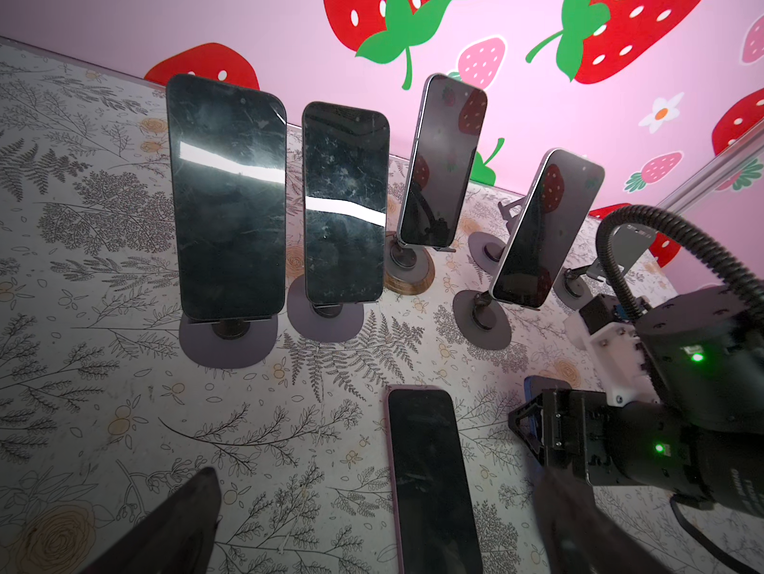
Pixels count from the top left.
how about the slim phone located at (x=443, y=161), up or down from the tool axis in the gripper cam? up
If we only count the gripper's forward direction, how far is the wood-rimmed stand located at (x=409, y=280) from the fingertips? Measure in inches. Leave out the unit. 11.8
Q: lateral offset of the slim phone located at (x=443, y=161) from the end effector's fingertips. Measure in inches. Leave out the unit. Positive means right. +2.7
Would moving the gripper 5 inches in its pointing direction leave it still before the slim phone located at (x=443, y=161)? Yes.
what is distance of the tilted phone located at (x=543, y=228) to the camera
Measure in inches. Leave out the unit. 12.9
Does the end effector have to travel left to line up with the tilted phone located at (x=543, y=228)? No.
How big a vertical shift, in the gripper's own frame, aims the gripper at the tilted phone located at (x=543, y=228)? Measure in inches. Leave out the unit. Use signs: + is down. -0.1
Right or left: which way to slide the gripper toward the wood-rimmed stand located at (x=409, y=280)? right
